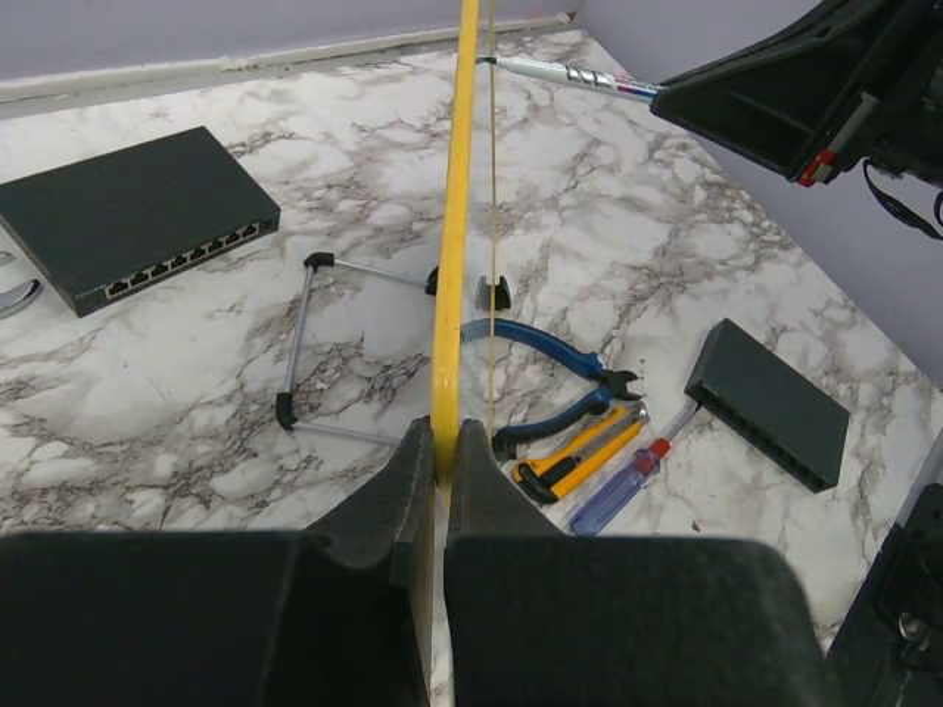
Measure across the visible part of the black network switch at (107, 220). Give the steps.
True span ≈ 16.0 cm
Endpoints: (29, 255), (237, 163)
Span in the image = √((237 − 29)² + (255 − 163)²) = 227 px
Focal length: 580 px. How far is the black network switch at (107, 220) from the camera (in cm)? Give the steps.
Depth = focal length × true span ÷ span in the image = 580 × 16.0 ÷ 227 = 40.9 cm
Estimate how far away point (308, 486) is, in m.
0.377
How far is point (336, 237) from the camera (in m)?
0.485
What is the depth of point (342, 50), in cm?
61.3
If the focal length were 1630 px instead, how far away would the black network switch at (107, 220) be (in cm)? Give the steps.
Depth = focal length × true span ÷ span in the image = 1630 × 16.0 ÷ 227 = 114.9 cm
